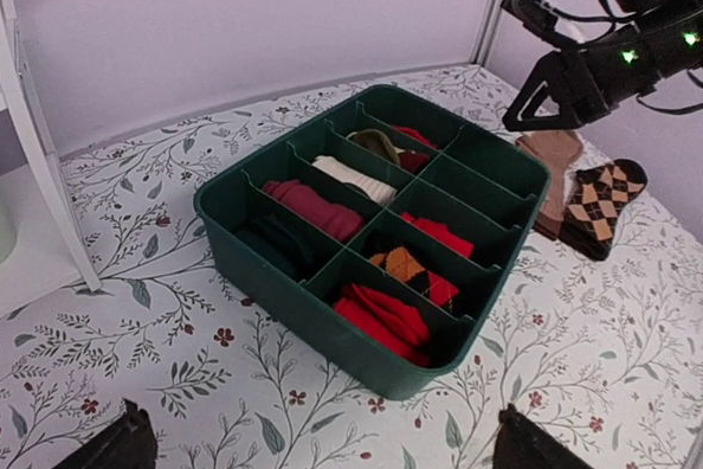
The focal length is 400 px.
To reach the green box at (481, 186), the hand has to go right.
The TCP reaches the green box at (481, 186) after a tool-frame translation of 166 mm right, 38 mm down and 318 mm forward.
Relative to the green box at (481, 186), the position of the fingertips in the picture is lower.
